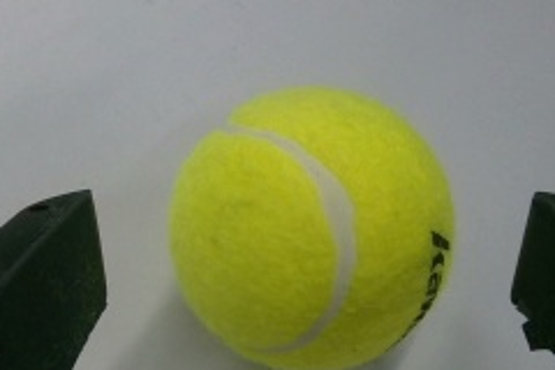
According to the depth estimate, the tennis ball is 0.090 metres from the camera.
